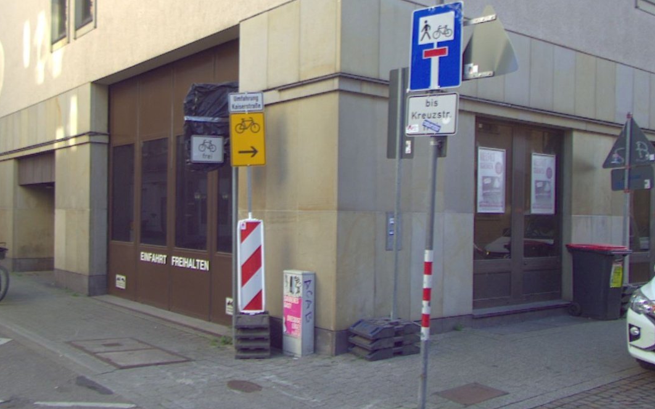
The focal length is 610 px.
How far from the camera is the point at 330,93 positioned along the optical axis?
22.8 ft

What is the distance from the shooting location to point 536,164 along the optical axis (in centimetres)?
964

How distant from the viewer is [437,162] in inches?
313

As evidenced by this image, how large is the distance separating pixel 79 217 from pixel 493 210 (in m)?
7.84

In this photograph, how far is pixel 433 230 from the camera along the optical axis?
791cm

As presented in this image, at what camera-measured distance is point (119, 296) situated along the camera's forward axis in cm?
1138

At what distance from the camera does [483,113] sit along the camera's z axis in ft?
28.8

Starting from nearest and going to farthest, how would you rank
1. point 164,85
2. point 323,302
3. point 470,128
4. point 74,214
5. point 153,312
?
point 323,302, point 470,128, point 153,312, point 164,85, point 74,214

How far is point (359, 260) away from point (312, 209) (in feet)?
2.51

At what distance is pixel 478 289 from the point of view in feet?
28.5

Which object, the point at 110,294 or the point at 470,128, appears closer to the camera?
the point at 470,128

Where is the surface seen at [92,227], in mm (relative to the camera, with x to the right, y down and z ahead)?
(-4637, 438, 11543)

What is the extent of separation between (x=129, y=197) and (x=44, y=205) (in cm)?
500

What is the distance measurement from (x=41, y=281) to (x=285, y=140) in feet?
28.3

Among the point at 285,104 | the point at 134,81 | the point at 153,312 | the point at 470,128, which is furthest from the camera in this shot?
the point at 134,81

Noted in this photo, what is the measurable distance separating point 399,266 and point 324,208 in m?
1.03

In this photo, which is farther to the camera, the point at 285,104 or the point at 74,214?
the point at 74,214

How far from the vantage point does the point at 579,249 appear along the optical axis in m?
9.78

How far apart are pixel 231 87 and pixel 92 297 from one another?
5201 millimetres

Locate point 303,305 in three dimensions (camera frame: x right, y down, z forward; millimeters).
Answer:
(-287, 1096, 6909)

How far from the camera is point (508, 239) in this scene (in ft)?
30.2

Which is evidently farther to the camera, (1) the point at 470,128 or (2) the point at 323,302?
(1) the point at 470,128

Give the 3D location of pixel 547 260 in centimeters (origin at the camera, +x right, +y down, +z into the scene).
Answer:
(322, 81, 978)
